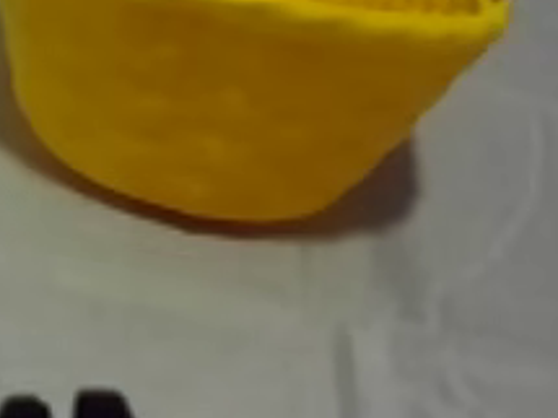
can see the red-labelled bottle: No.
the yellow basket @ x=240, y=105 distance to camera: 0.317 m.
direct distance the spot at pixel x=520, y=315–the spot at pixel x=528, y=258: 0.034 m.
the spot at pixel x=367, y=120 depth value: 0.333 m.
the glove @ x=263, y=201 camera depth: Not in view.
